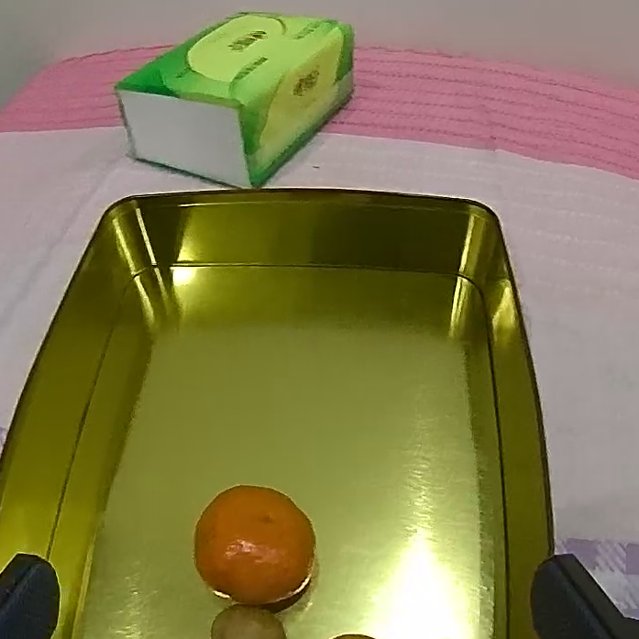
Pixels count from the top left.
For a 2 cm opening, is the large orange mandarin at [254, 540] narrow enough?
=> No.
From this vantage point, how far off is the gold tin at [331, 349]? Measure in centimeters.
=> Roughly 24.6 cm.
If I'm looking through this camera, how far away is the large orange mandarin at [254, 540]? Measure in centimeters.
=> Roughly 17.0 cm.
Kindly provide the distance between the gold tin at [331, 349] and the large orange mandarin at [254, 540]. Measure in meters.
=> Roughly 0.104 m.
